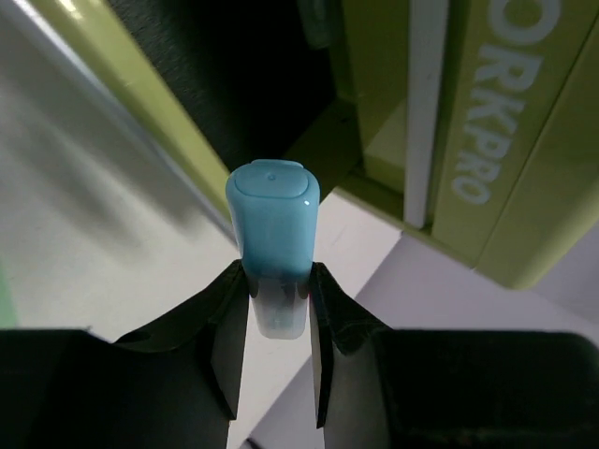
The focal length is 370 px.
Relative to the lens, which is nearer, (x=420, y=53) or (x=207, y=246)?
(x=420, y=53)

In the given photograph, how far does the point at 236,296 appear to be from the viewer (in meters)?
0.109

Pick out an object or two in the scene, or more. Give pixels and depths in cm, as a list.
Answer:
- olive-green chest [505, 140]: 13.3 cm

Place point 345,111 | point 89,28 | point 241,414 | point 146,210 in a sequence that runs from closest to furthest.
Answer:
point 89,28
point 146,210
point 345,111
point 241,414

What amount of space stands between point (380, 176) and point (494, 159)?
0.104 metres

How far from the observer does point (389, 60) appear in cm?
15.6

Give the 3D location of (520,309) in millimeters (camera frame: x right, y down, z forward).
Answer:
(453, 161, 723)

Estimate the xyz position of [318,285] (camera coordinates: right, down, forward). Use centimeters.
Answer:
(0.8, 1.7, 11.1)

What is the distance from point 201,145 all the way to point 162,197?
11.3 cm

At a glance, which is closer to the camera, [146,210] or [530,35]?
[530,35]

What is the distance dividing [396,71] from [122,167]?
0.155 meters

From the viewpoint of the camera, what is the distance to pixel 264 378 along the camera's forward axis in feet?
1.866

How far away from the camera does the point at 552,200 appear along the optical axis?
0.140 m

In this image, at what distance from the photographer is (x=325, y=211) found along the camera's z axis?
44.3 centimetres

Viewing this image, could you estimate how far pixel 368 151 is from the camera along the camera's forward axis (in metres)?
0.230

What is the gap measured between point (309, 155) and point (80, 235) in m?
0.161

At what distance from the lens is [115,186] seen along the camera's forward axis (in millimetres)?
211

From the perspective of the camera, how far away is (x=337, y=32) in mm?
218
